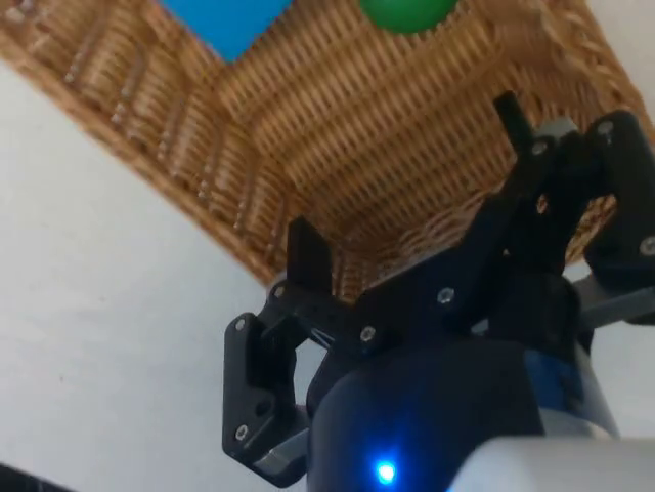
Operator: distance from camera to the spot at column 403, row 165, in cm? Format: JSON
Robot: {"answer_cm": 32.8}
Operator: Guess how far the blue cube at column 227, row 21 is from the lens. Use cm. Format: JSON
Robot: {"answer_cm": 22.4}
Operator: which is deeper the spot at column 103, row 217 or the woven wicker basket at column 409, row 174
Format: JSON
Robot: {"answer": "spot at column 103, row 217"}
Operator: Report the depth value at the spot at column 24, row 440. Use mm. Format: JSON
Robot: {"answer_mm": 576}
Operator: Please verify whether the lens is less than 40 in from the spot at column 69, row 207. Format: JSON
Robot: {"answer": true}
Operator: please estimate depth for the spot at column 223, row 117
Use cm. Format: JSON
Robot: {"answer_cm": 31.2}
